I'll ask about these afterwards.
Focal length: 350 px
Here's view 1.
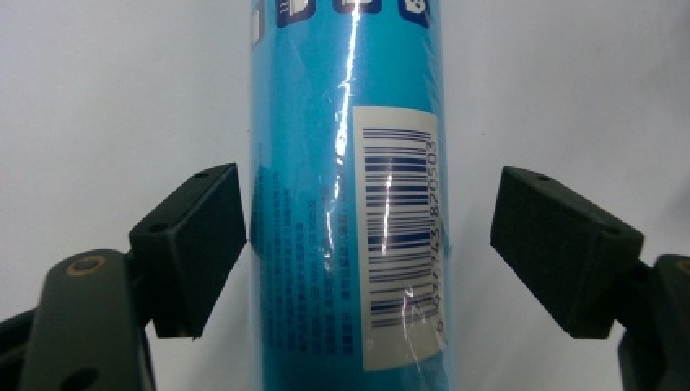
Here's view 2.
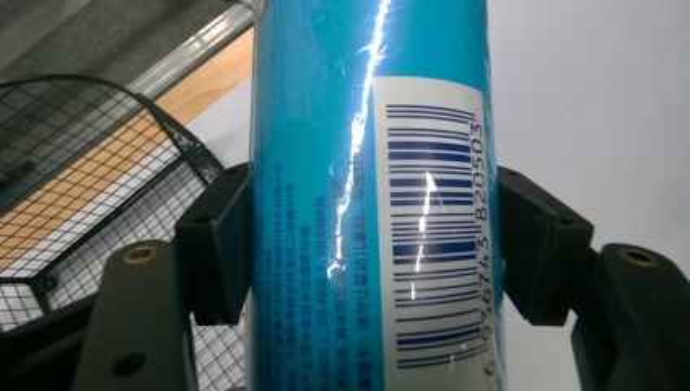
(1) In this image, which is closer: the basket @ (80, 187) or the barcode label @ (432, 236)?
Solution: barcode label
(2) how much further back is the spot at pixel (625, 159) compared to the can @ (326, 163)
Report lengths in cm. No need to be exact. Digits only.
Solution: 23
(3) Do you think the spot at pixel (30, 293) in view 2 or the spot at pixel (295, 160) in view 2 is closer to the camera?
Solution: spot at pixel (295, 160) in view 2
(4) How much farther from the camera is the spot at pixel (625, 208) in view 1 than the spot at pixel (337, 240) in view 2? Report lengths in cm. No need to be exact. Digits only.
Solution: 8
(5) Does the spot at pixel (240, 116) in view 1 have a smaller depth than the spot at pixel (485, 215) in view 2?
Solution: No
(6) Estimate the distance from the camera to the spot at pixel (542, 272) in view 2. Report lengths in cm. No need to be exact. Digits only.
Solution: 8
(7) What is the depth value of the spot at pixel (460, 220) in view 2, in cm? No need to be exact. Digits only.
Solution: 7
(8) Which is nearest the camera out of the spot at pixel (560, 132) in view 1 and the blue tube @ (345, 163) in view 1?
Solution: blue tube @ (345, 163) in view 1
